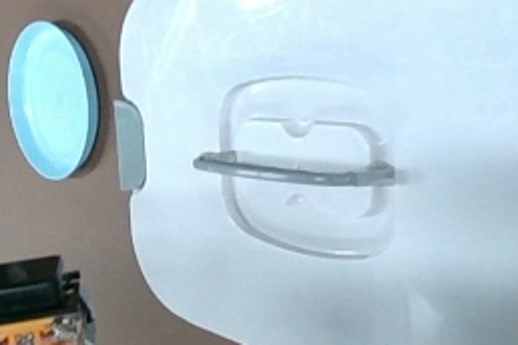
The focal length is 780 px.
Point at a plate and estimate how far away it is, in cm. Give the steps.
Pixel: (53, 101)
Edges: (53, 25), (53, 179)
Size in the image = 179 − 25 = 154 px
Real size ≈ 18.2 cm
Depth = focal length × real size / size in the image = 780 × 18.2 / 154 = 92.2 cm
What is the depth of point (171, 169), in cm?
51.8
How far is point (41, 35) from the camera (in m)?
0.898
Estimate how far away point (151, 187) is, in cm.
53.4
